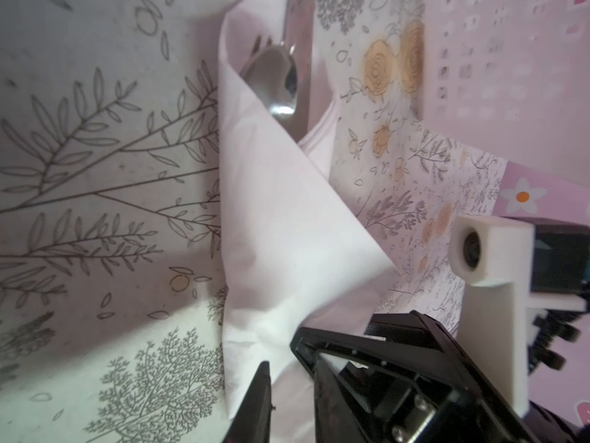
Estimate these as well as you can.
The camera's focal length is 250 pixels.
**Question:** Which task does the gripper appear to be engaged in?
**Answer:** Wrapping cutlery in a napkin

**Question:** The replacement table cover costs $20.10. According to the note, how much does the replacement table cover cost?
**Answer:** $20.10

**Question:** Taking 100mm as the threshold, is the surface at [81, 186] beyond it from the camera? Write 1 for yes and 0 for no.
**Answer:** 0

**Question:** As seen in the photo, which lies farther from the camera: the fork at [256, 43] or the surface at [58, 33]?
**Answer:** the fork at [256, 43]

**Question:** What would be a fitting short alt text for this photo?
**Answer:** Robot gripper beside cutlery wrapped in a napkin

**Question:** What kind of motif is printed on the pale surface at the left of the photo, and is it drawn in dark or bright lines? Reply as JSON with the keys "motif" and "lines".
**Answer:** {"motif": "leafy branches", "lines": "dark"}

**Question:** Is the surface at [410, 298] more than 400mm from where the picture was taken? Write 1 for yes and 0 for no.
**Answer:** 0

